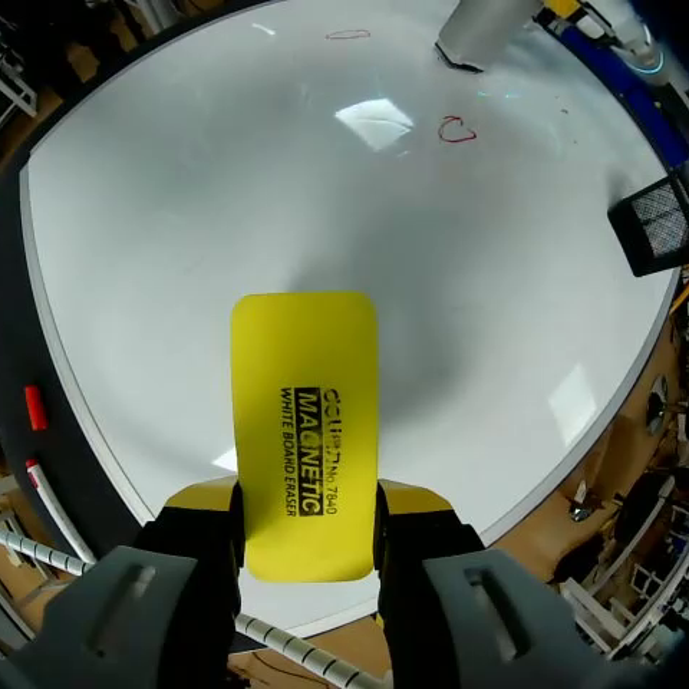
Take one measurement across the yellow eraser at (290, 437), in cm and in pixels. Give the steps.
Actual size ≈ 4.3 cm
Endpoints: (236, 437), (376, 437)
Apparent size = 376 - 236 = 140 px
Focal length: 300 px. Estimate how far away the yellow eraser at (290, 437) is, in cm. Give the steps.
Distance from the camera = focal length * actual size / apparent size = 300 * 4.3 / 140 = 9.2 cm
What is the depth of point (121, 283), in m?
0.18
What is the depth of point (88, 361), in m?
0.18
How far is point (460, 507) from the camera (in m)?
0.16
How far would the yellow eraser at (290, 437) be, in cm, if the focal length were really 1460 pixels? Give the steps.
Distance from the camera = focal length * actual size / apparent size = 1460 * 4.3 / 140 = 44.8 cm
